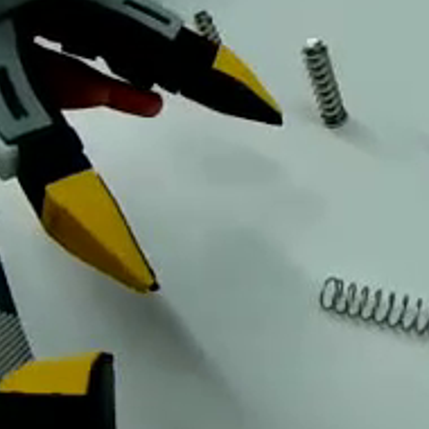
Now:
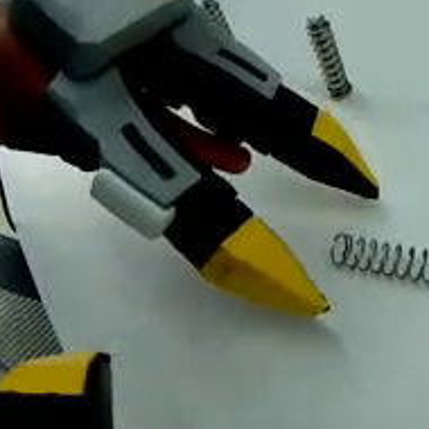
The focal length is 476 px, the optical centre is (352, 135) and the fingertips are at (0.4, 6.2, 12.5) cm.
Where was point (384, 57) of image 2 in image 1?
[384, 86]
